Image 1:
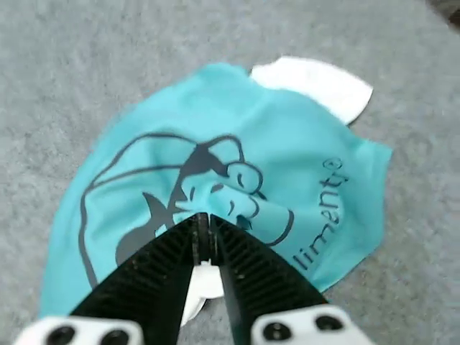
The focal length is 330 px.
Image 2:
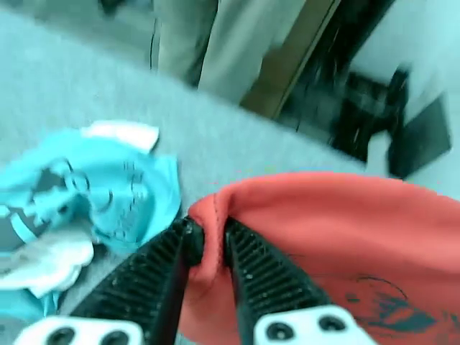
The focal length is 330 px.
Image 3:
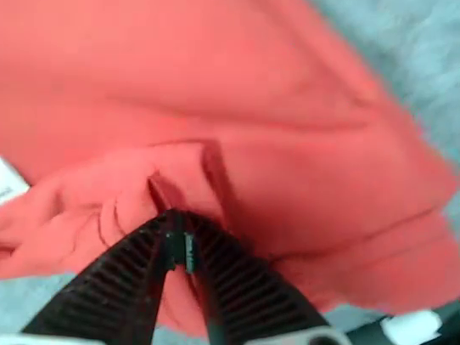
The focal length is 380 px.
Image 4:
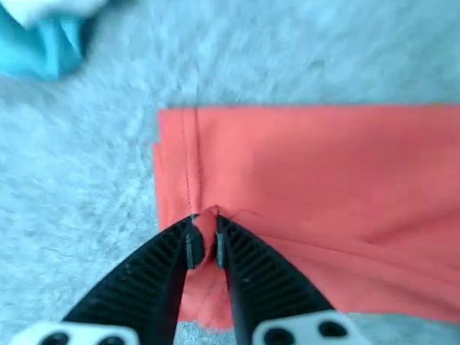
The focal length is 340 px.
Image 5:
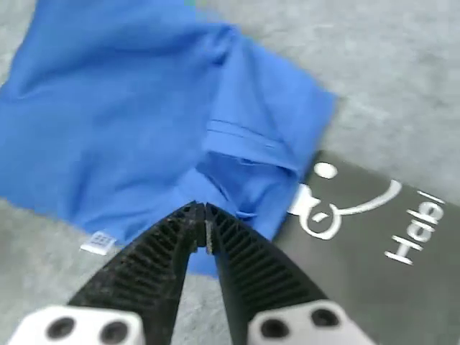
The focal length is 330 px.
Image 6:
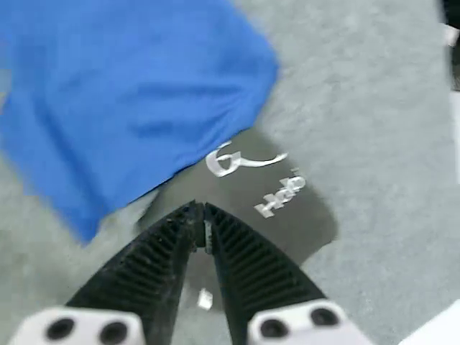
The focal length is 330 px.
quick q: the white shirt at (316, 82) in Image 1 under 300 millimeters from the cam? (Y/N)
Y

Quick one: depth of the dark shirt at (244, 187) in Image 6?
297 millimeters

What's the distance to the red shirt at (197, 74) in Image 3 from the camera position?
118 millimeters

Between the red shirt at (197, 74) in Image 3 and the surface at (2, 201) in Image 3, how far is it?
88 millimeters

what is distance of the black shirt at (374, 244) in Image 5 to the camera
232 millimeters

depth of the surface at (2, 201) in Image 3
141 millimeters

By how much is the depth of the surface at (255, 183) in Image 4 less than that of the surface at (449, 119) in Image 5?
70 millimeters

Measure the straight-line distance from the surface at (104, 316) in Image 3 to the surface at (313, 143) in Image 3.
80 millimeters

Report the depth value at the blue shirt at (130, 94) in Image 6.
255 millimeters

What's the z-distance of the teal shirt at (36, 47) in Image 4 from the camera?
138 millimeters

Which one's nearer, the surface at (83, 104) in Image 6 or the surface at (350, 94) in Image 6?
the surface at (83, 104) in Image 6

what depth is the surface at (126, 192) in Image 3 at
136 millimeters

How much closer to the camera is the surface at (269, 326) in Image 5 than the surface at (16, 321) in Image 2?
260 millimeters

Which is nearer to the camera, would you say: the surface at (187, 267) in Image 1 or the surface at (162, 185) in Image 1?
the surface at (187, 267) in Image 1

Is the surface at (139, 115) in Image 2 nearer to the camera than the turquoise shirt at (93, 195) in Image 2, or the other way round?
the turquoise shirt at (93, 195) in Image 2

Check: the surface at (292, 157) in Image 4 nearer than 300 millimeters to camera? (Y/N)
Y

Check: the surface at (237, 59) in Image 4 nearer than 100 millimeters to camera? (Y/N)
N

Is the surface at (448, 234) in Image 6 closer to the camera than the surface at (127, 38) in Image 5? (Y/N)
N

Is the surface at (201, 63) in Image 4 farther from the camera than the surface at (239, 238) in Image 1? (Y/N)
Y

